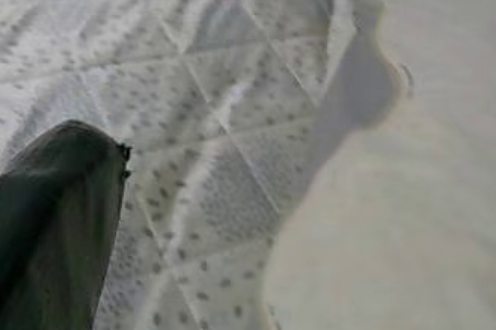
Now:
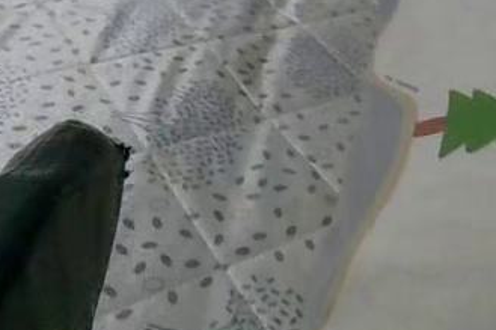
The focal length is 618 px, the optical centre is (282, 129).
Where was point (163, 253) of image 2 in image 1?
out of view
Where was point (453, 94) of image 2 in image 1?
out of view
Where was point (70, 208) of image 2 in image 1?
on the gripper
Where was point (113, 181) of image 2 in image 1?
on the gripper
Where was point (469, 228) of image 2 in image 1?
out of view
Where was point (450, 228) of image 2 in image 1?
out of view
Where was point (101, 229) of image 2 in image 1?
on the gripper
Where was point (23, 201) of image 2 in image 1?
on the gripper
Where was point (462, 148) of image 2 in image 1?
out of view
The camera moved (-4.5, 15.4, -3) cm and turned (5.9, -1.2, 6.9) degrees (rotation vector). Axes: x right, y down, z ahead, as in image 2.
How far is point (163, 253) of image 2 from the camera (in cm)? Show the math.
Same point in image 1: out of view, so can't triangulate
Depth ≈ 33.8 cm
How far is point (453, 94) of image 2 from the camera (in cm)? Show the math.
Same point in image 1: out of view, so can't triangulate
Depth ≈ 28.7 cm
